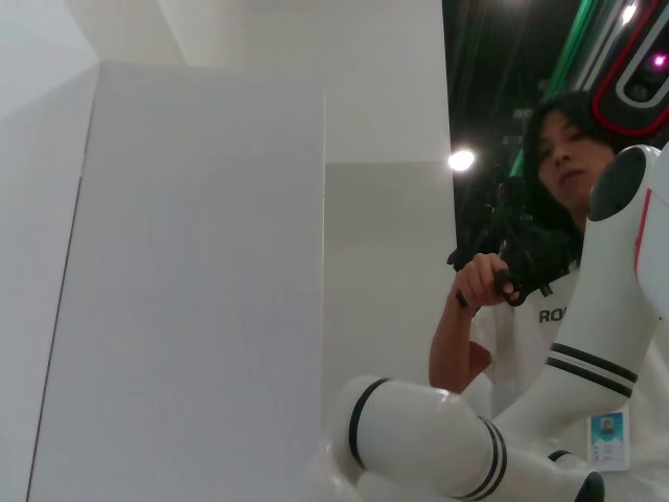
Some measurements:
* **camera range to the white wall panel at pixel (x=187, y=294) (meters):** 0.97
* **point (x=441, y=200) observed depth (meters):** 2.10
